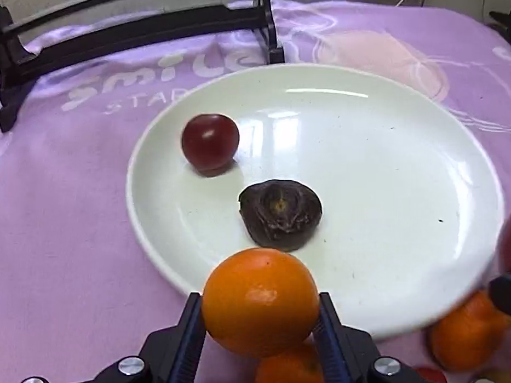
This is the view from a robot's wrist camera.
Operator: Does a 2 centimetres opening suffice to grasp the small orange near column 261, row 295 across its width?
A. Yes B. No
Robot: B.
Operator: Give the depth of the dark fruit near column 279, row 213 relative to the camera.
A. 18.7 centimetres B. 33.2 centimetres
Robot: A.
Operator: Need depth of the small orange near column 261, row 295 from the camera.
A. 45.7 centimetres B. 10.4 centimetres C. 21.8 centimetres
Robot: B.
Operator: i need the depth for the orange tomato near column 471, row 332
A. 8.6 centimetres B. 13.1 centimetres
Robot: B.
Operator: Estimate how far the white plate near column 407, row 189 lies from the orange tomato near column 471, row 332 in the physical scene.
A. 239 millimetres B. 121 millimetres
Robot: B.
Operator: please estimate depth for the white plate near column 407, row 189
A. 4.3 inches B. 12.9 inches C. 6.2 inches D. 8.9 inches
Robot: D.
